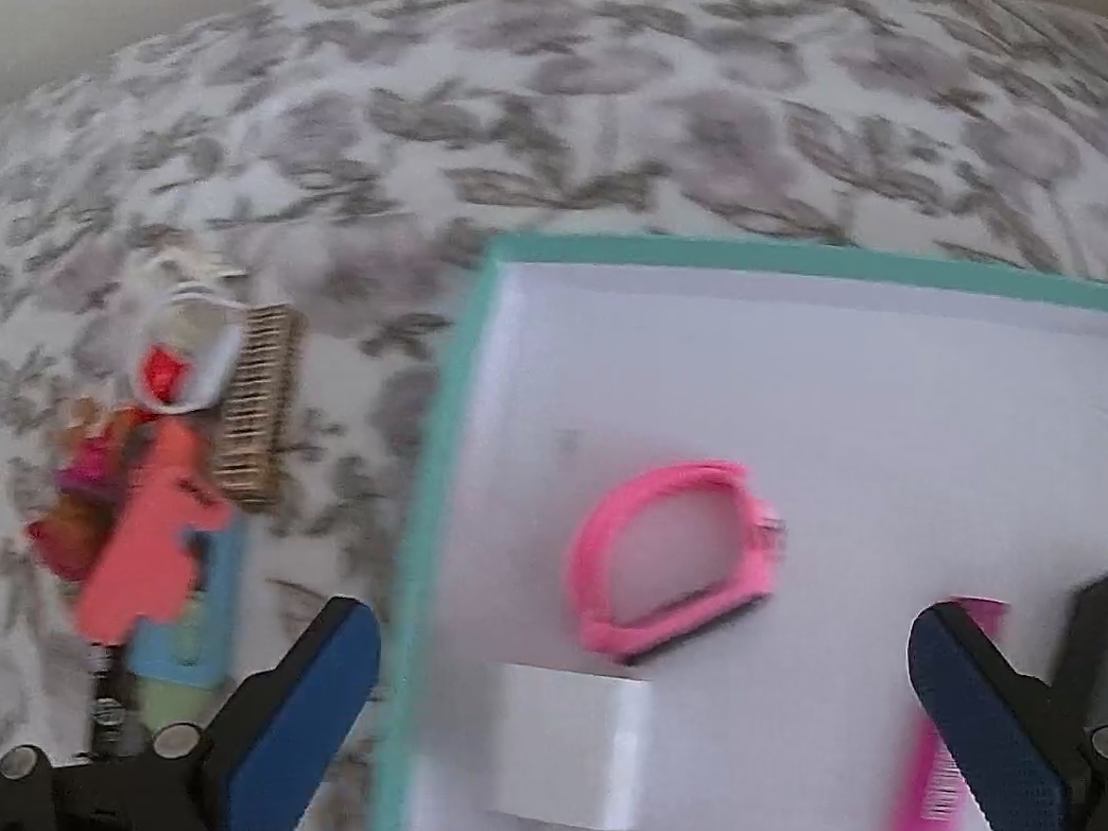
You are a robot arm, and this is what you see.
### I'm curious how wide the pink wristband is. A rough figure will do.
The pink wristband: about 6 centimetres.

